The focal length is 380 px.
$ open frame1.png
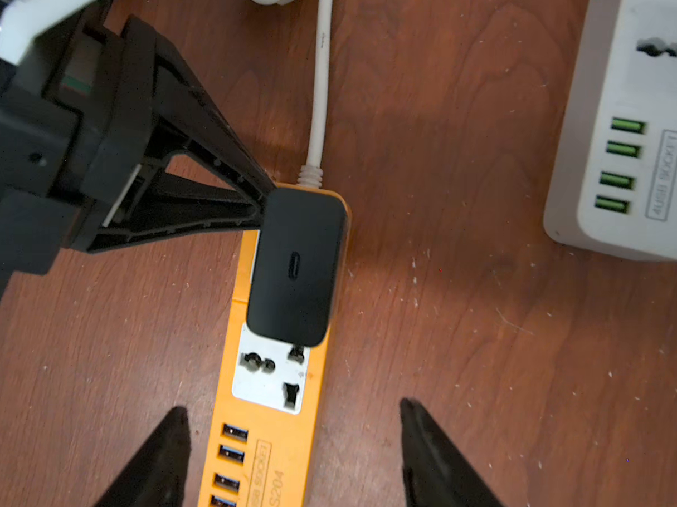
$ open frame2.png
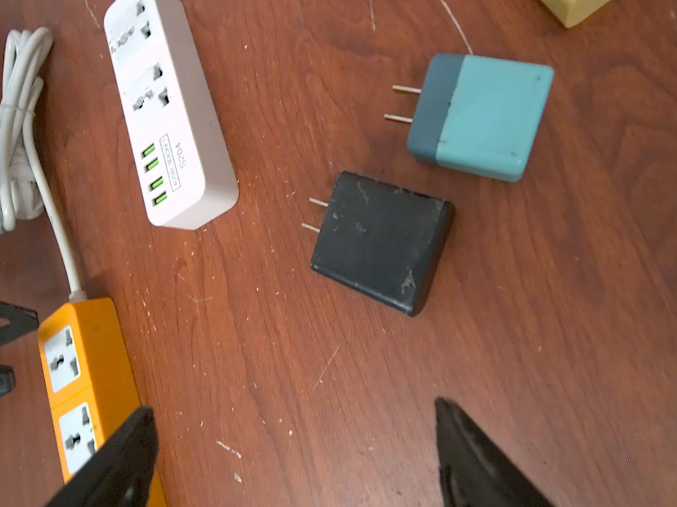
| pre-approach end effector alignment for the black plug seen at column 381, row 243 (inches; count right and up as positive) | 1.2, 0.4 |
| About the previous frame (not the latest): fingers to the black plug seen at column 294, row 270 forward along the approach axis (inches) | 1.6 |
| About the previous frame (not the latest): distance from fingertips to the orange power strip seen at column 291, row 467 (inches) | 3.5 |
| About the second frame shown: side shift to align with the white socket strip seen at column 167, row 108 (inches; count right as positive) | -3.3 |
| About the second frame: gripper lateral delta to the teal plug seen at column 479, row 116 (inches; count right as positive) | 2.6 |
